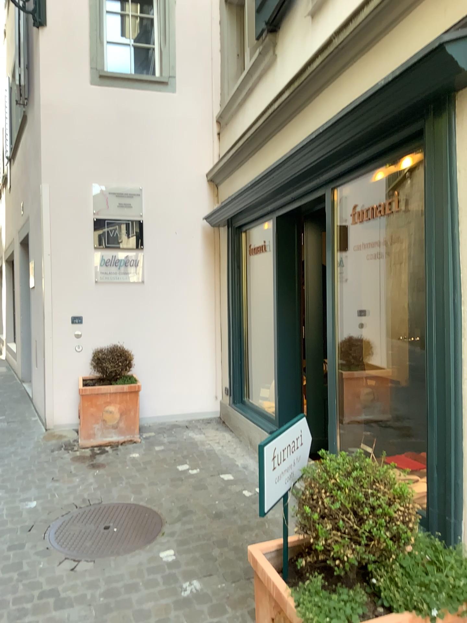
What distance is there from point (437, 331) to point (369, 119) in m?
1.01

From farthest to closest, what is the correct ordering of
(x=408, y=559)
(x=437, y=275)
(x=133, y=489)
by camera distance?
(x=133, y=489)
(x=437, y=275)
(x=408, y=559)

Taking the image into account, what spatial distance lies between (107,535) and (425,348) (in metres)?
2.21

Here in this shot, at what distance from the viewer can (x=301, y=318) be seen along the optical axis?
4324mm

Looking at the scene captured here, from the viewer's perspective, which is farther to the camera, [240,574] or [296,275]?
[296,275]

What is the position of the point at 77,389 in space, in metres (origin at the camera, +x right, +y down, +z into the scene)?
(-1.46, 0.74, 4.84)

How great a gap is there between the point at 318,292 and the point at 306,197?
0.91 m

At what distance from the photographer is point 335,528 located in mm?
1675

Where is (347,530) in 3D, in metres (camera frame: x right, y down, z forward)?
(0.35, 0.69, 1.62)

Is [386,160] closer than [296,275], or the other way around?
[386,160]

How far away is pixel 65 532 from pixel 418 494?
7.61 ft

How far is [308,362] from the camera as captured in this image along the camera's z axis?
4297 mm

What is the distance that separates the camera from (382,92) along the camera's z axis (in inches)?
83.8

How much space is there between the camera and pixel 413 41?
223 cm

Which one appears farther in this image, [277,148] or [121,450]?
[121,450]

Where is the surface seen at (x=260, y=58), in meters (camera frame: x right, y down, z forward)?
(0.21, -2.09, 4.32)

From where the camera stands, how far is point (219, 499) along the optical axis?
357 centimetres

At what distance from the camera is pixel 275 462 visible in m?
1.77

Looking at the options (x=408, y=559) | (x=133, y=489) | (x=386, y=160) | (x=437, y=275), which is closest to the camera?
(x=408, y=559)

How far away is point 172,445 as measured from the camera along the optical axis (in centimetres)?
473

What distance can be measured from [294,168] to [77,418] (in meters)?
3.11

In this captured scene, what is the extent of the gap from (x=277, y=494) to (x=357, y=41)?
2158 mm

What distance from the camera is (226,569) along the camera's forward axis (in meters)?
2.73
